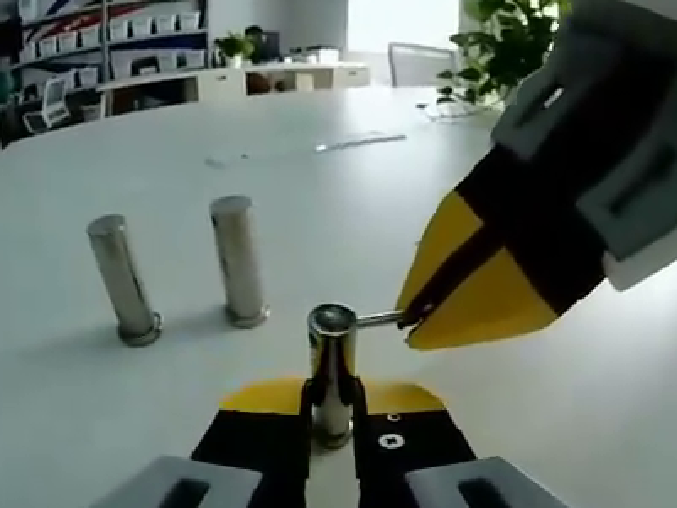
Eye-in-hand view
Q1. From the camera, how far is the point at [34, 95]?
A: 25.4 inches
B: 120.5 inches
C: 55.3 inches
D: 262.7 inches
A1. B

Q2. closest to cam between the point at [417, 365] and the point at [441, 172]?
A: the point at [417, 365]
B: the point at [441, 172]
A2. A

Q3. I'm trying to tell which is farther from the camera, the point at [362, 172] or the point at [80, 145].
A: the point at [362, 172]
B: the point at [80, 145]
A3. B

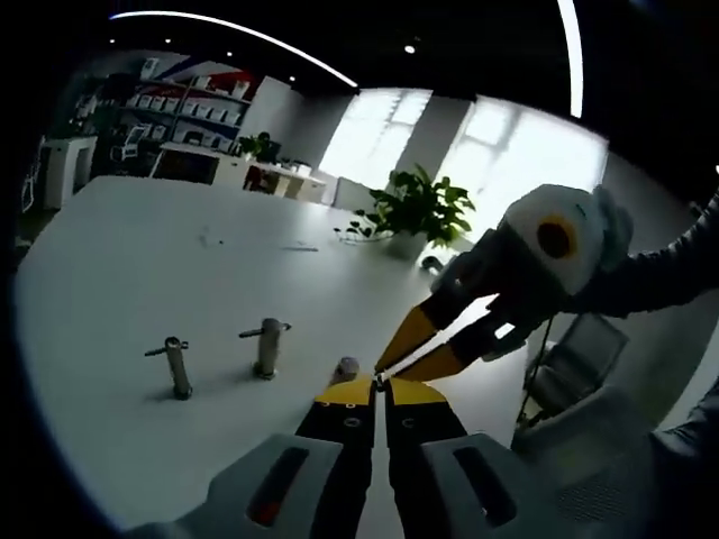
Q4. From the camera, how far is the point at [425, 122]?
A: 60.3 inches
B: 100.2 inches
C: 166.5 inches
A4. B

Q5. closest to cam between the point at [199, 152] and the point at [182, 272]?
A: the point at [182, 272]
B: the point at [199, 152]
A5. A

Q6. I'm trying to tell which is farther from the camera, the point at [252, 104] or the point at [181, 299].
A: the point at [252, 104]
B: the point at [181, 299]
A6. A

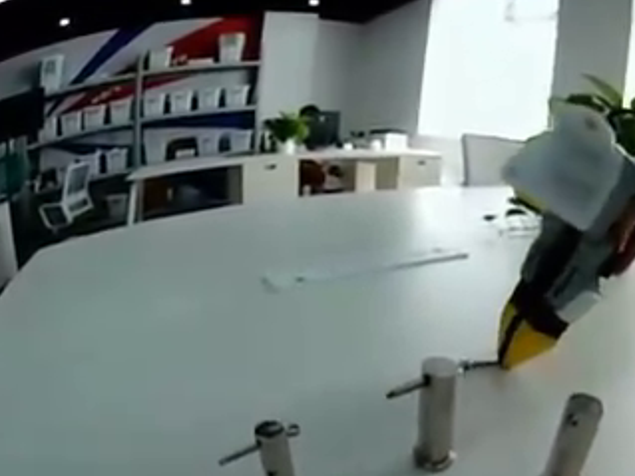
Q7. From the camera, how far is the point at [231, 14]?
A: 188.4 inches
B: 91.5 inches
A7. A

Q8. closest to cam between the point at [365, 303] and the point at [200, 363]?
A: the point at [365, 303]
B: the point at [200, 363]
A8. B

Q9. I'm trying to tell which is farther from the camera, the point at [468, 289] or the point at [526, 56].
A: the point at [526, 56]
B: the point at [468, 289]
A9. A

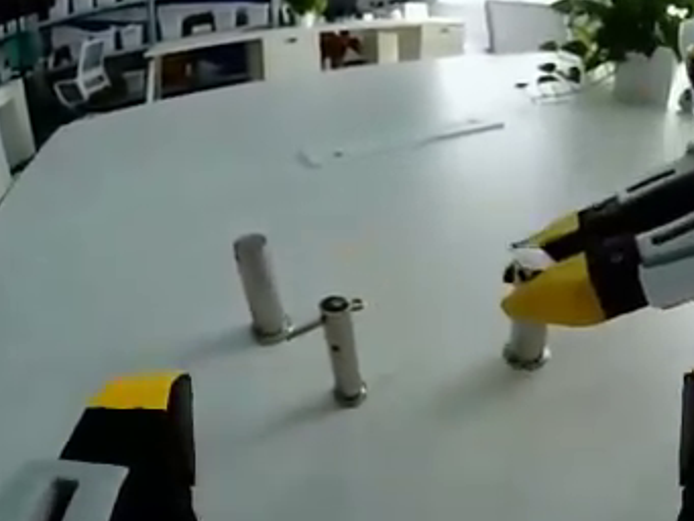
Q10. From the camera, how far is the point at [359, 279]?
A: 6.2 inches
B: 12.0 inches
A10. B

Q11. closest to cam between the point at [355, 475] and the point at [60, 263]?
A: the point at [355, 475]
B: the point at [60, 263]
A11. A

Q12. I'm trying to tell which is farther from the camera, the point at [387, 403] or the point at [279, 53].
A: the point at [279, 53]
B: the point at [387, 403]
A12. A

